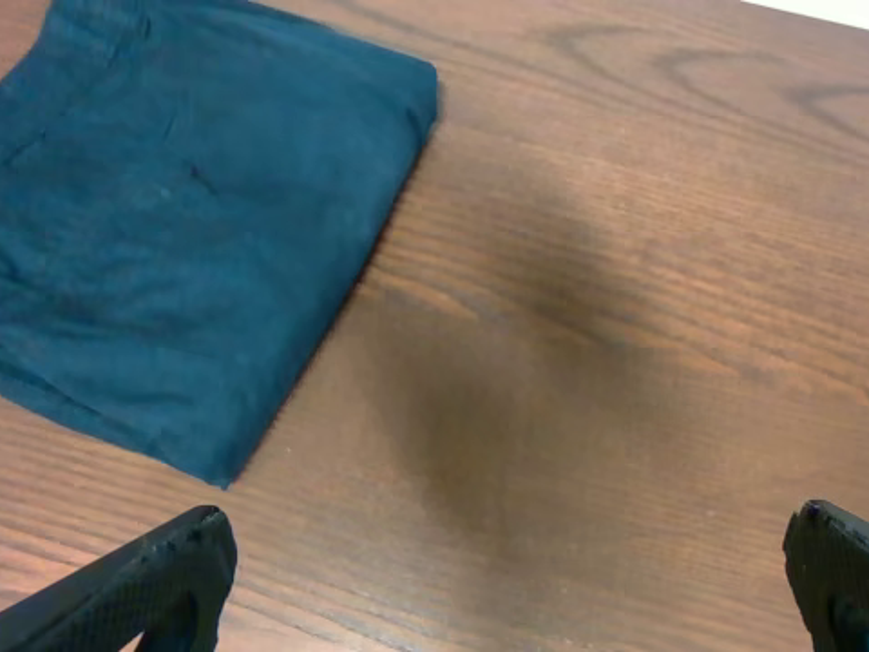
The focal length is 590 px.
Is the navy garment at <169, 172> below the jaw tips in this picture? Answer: Nope.
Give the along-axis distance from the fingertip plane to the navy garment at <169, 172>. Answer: Moving straight along its axis, the tool tip reaches the level of the navy garment at <169, 172> after 26.2 centimeters.
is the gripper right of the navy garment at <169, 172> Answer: Yep
